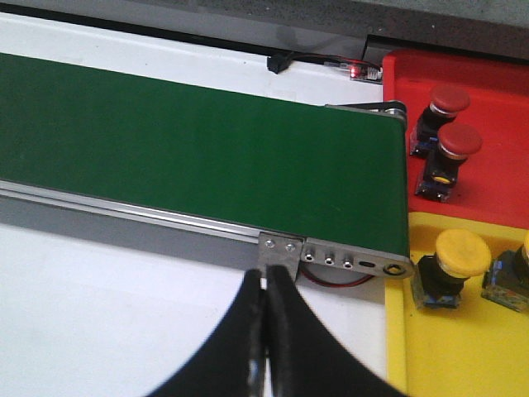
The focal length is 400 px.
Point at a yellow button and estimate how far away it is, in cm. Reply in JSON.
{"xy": [464, 254], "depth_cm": 28.6}
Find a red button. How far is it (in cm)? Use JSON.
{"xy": [450, 98], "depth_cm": 39.4}
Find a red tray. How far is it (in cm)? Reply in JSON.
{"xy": [491, 192], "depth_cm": 42.2}
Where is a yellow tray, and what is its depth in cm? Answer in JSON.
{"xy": [467, 351], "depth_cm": 31.8}
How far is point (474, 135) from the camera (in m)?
0.364
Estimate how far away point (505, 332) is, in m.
0.329
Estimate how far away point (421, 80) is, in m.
0.531
